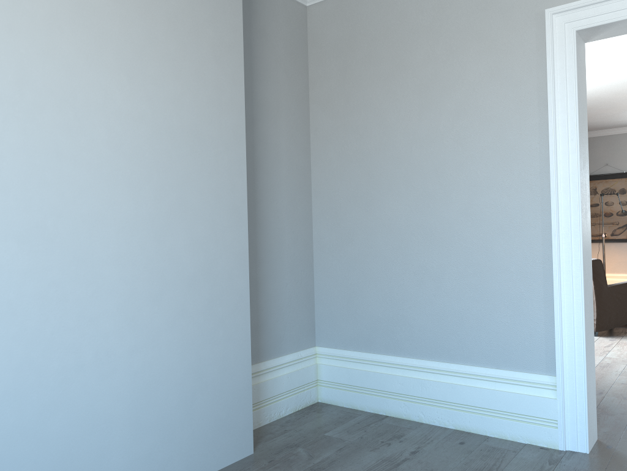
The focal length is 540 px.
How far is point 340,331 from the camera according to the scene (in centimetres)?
354

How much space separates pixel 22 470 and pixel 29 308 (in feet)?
1.81

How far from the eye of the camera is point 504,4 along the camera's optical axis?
2886 millimetres

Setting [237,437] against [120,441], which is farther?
[237,437]

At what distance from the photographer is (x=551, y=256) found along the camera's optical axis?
2754 mm

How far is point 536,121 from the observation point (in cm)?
279

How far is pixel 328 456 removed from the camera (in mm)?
2694

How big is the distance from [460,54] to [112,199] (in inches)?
80.0

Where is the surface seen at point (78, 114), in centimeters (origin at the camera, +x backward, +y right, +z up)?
(-205, -89, 44)

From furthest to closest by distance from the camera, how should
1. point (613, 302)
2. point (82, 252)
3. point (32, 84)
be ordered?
1. point (613, 302)
2. point (82, 252)
3. point (32, 84)

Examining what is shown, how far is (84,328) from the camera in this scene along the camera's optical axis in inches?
80.8

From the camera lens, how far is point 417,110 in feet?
10.5

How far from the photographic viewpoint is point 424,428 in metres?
3.04

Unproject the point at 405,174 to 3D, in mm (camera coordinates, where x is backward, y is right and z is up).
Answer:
(-3247, 551, 343)

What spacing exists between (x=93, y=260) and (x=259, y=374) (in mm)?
1406

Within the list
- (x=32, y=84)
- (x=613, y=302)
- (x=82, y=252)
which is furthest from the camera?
(x=613, y=302)

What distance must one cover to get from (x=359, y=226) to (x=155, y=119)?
1541mm

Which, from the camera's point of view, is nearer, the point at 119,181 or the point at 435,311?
the point at 119,181

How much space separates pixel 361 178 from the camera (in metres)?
3.43

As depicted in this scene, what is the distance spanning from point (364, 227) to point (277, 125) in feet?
2.76

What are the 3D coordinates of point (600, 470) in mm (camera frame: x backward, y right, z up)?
(-2463, 1304, -1078)

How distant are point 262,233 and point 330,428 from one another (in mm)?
1192

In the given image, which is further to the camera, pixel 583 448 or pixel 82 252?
pixel 583 448
